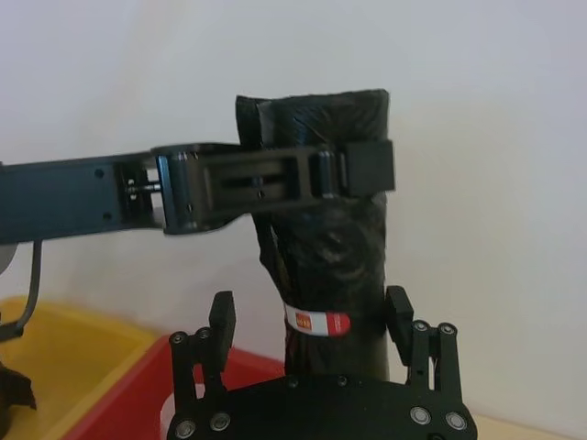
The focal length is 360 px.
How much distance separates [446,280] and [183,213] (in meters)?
0.23

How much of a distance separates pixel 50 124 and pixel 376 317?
13.19 inches

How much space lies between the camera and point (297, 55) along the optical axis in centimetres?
25.3

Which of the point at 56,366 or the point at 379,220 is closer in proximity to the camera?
the point at 379,220

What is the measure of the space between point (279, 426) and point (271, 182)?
0.229ft

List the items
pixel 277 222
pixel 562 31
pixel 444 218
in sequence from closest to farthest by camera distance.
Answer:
pixel 277 222
pixel 562 31
pixel 444 218

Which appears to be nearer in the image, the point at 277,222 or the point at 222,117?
the point at 277,222

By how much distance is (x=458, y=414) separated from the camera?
0.335ft

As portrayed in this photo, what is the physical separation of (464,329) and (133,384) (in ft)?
0.90

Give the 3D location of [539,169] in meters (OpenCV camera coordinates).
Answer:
(0.159, -0.033, 0.232)

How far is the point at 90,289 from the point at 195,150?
0.34 m

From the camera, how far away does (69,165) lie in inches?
4.42

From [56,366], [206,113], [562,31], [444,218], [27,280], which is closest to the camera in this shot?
[562,31]

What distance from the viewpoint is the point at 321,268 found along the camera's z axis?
0.14 metres

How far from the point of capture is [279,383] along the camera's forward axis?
11.3 centimetres

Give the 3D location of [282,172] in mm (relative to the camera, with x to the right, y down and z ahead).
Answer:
(-4, -15, 111)

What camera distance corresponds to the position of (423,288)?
282 millimetres

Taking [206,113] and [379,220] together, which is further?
[206,113]

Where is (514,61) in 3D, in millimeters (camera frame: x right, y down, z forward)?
(134, -97, 218)

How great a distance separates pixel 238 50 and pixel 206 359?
21.7cm

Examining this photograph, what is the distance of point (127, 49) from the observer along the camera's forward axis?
28.5cm

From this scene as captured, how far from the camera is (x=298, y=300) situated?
144 mm

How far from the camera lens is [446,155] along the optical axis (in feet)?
0.81
